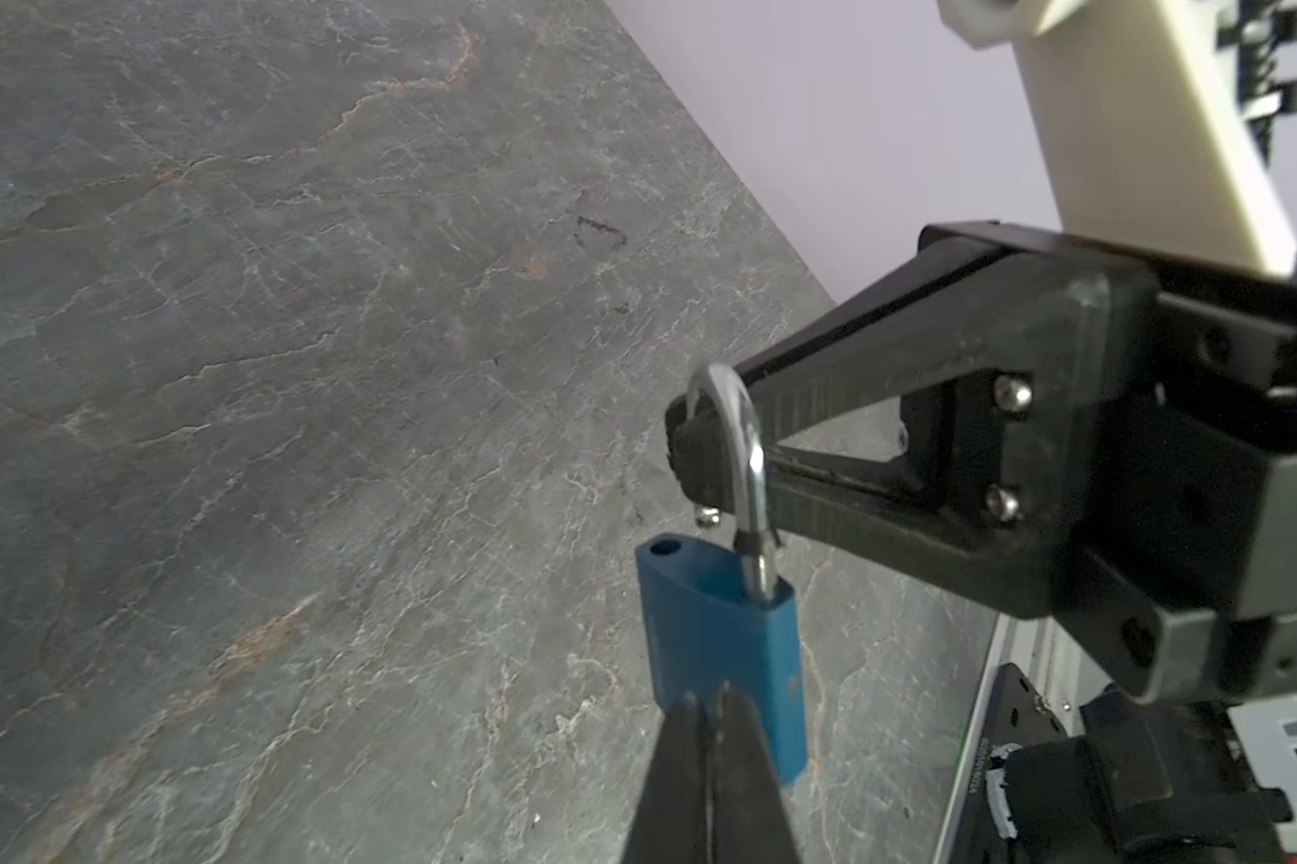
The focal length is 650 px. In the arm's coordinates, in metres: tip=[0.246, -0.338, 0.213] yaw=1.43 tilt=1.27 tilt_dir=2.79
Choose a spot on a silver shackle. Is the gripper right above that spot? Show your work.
Silver shackle: pixel (714, 379)
Going straight down, the gripper lands at: (691, 746)
Gap right in the image ≈ -0.006 m (measured in the arm's xy plane; from this camera angle, the point appears right of the landing spot)
Gap up in the image ≈ 0.052 m
Image right, in the arm's axes = (cos(yaw), sin(yaw)) = (cos(1.43), sin(1.43)) = (0.140, 0.990)
Image up, in the arm's axes = (-sin(yaw), cos(yaw)) = (-0.990, 0.140)
Move = gap right × image right + gap up × image up = -0.006 × (0.140, 0.990) + 0.052 × (-0.990, 0.140) = (-0.052, 0.001) m
Target = tip + move = (0.246, -0.338) + (-0.052, 0.001) = (0.194, -0.337) m
Length of the move = √((-0.052)² + 0.001²) = 0.052 m
Lined up (within 0.02 m)? 0.052 ≥ 0.02, so no
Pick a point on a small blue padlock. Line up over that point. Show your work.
Small blue padlock: pixel (720, 611)
Going straight down, the gripper lands at: (691, 746)
Gap right in the image ≈ 0.010 m
Gap up in the image ≈ 0.024 m
Image right, in the arm's axes = (cos(yaw), sin(yaw)) = (cos(1.43), sin(1.43)) = (0.140, 0.990)
Image up, in the arm's axes = (-sin(yaw), cos(yaw)) = (-0.990, 0.140)
Move = gap right × image right + gap up × image up = 0.010 × (0.140, 0.990) + 0.024 × (-0.990, 0.140) = (-0.022, 0.013) m
Target = tip + move = (0.246, -0.338) + (-0.022, 0.013) = (0.224, -0.325) m
Length of the move = √((-0.022)² + 0.013²) = 0.026 m
Lined up to begin with (within 0.02 m)? 0.026 ≥ 0.02, so no
